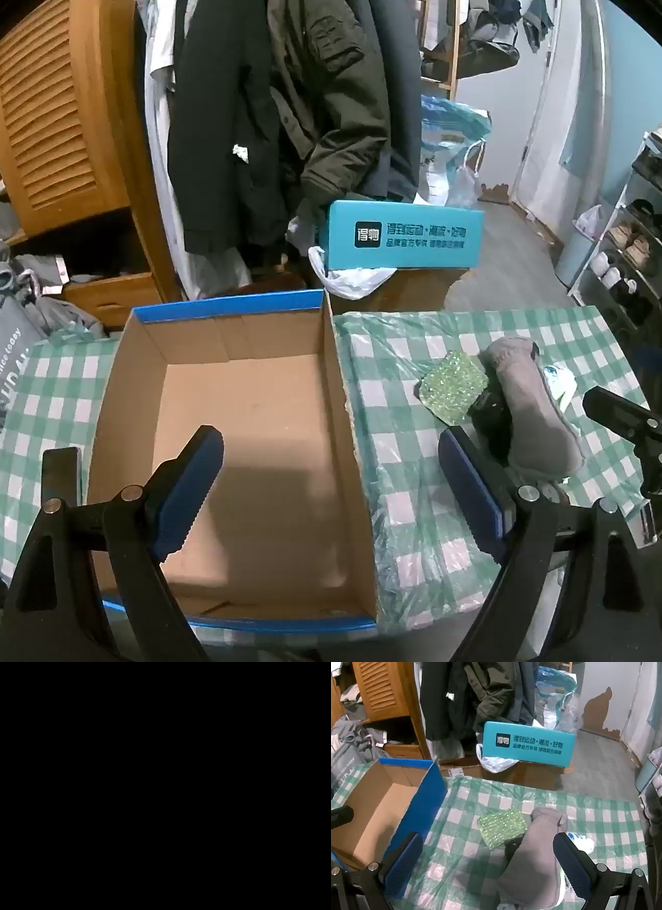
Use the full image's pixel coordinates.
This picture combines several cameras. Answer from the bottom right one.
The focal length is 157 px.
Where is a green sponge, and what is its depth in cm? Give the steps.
Location: (503, 828)
Edges: (494, 812), (508, 839)
Apparent size = √((508 - 494)² + (839 - 812)²) = 30 px
Physical size ≈ 7.2 cm
Distance = focal length · physical size / apparent size = 157 · 7.2 / 30 = 37.7 cm
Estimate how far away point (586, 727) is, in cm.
135.2
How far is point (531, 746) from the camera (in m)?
0.538
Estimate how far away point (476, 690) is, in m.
0.543
